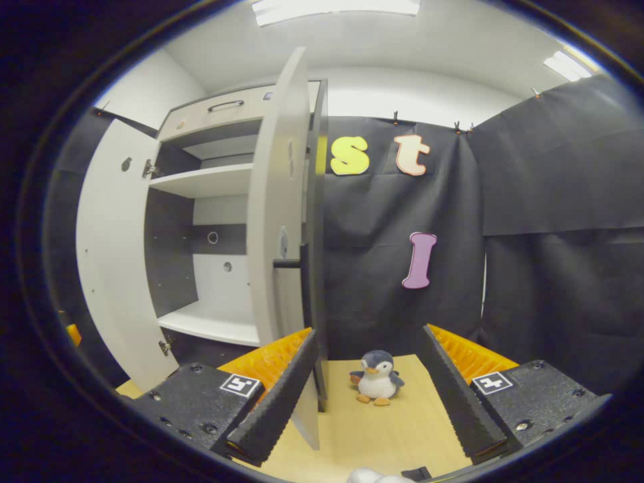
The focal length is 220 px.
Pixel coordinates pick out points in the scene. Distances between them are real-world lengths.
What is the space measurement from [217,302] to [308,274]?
0.657 m

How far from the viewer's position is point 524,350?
471 mm

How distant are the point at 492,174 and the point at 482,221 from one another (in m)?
0.273

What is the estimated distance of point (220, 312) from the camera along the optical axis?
0.639 metres

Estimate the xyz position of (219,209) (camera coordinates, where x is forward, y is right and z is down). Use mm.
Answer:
(708, -378, -130)

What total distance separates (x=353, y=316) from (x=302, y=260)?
0.815m

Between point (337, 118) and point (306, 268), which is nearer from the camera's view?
point (306, 268)

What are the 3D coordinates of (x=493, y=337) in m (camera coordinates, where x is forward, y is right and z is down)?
(0.680, 0.798, 0.535)

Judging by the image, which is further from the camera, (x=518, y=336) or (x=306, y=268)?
(x=518, y=336)

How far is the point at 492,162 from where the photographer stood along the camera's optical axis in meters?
0.707

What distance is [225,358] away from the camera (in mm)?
622

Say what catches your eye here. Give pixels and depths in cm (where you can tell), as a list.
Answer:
- small penguin plush (376,386): 53.6 cm
- table (369,429)

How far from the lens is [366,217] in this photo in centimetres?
93.4

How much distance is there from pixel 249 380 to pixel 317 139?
473mm

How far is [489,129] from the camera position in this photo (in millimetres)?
676

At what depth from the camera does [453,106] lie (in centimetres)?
90.0

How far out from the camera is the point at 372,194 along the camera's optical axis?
941 mm

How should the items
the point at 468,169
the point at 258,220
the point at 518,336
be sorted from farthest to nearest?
the point at 468,169 > the point at 518,336 > the point at 258,220
